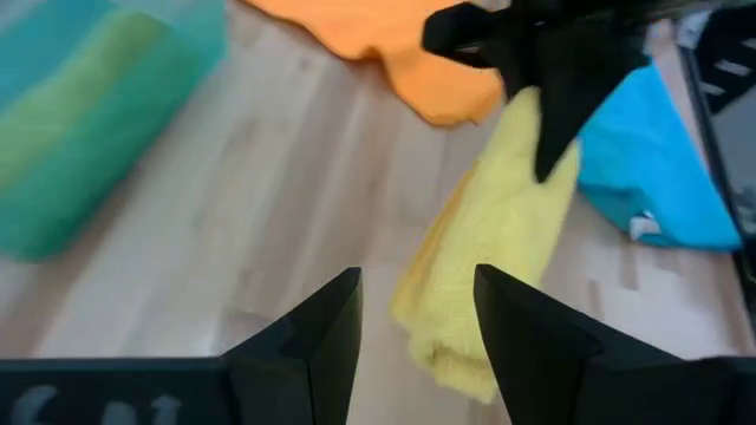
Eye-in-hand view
Prompt: Give the two-axis move, ignoring depth, that centers the gripper on the orange towel seen at (x=366, y=28). (in centimeters)
Response: 2.6 centimetres to the left, 10.3 centimetres up.

Prompt: Tell me the along-axis distance from the gripper's tips to the yellow towel seen at (x=497, y=224). (in centimeters)
Response: ~6.1 centimetres.

Prompt: how much left or right till im lined up with the yellow towel seen at (x=497, y=224)
(in centimeters)
Response: 4.1 centimetres to the right.

